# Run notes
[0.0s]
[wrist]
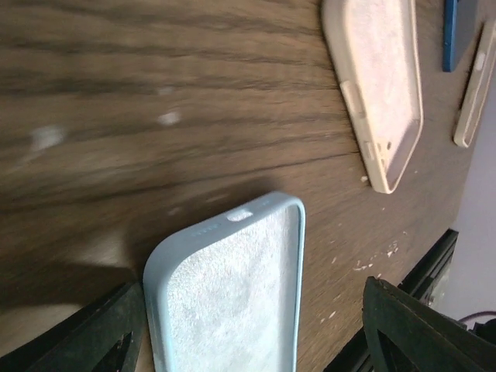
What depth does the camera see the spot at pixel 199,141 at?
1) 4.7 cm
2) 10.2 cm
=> 2) 10.2 cm
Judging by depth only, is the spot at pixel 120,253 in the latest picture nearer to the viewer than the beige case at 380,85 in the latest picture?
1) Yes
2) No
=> 1) Yes
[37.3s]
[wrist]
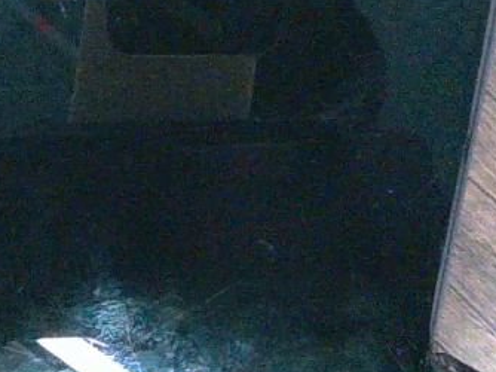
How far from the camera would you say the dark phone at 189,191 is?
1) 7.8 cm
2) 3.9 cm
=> 1) 7.8 cm
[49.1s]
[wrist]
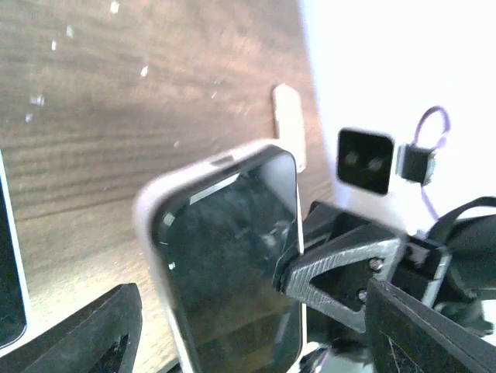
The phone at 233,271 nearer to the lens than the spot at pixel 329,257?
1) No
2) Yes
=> 2) Yes
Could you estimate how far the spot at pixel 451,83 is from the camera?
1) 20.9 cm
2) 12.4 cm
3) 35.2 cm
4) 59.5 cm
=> 4) 59.5 cm
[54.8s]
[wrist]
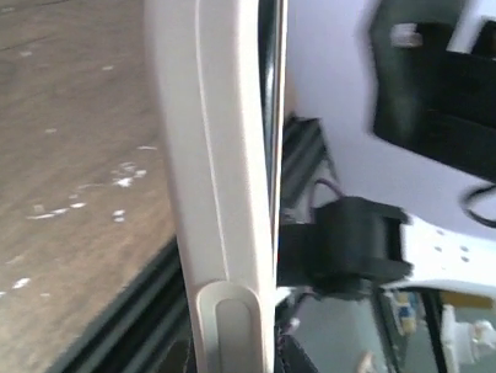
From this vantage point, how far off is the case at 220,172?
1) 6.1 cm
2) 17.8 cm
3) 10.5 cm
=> 1) 6.1 cm
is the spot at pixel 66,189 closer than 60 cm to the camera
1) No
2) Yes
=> 2) Yes
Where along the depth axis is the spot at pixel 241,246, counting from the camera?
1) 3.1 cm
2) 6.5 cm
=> 2) 6.5 cm
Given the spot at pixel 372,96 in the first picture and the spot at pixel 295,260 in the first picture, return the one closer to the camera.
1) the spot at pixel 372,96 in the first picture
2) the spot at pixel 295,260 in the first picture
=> 2) the spot at pixel 295,260 in the first picture
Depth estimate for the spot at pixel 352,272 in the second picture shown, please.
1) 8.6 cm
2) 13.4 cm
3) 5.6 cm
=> 1) 8.6 cm
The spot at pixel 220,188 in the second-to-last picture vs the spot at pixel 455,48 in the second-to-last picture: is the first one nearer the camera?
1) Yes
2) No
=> 1) Yes
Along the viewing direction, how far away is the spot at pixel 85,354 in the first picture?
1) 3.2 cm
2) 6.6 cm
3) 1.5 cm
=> 2) 6.6 cm
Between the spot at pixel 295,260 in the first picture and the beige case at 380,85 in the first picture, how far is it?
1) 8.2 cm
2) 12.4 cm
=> 2) 12.4 cm
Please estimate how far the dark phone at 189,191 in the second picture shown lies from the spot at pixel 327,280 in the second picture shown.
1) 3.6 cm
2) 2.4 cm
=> 2) 2.4 cm
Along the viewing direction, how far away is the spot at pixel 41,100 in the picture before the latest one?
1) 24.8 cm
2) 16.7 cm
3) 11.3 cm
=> 1) 24.8 cm
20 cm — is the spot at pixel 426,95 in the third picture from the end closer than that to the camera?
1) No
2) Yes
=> 2) Yes
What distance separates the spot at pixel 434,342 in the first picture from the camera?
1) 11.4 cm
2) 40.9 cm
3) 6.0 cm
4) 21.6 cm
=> 3) 6.0 cm
